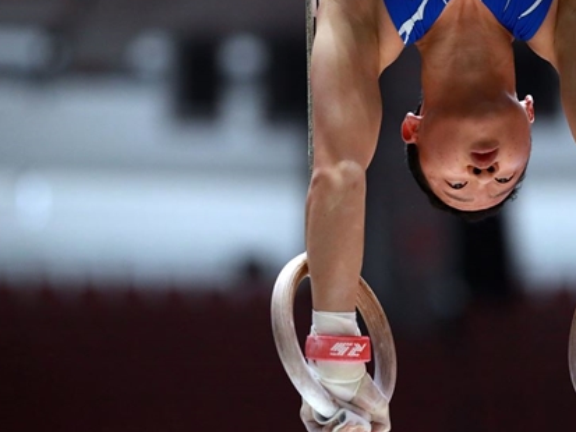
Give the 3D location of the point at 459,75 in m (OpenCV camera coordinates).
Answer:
(0.49, -0.40, 6.27)

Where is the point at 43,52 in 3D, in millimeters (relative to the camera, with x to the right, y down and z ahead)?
(-1832, -1230, 16640)

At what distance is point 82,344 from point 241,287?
51.1 inches

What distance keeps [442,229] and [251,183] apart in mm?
1574

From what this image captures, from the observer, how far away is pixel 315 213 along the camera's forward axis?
571cm

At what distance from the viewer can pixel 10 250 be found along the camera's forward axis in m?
15.9

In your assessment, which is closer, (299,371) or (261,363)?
(299,371)

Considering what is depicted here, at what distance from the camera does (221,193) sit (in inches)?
654

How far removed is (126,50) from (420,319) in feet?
10.2

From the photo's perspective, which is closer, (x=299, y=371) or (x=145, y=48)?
(x=299, y=371)

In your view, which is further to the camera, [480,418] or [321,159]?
[480,418]

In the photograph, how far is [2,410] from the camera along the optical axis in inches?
588

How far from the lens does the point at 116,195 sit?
16.5 m

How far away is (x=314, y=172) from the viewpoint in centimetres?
579

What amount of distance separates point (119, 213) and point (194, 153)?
0.77m

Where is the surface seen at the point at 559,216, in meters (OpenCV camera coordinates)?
(2.06, 0.01, 16.69)

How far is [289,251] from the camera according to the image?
53.5 ft

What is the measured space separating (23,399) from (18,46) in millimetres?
2976

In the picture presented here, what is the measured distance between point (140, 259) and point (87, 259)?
15.5 inches

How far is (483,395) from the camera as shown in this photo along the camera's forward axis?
15162 millimetres

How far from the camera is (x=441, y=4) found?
6274 mm
